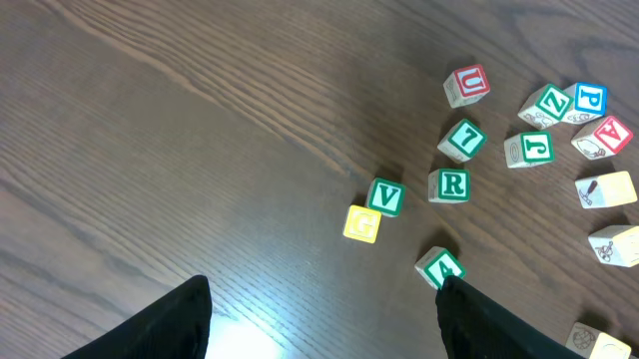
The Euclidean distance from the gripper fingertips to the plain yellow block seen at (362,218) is 212 millimeters.
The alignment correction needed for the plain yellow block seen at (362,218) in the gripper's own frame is 39 millimeters to the right and 94 millimeters down.
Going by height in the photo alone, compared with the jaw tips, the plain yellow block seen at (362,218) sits higher.
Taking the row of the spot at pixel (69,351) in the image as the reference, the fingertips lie above it.
